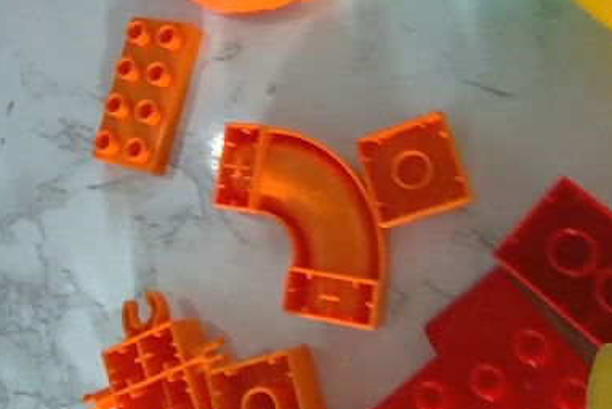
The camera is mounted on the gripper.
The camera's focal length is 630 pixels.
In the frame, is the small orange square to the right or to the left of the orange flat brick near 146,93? right
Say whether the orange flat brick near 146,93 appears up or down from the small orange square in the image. up
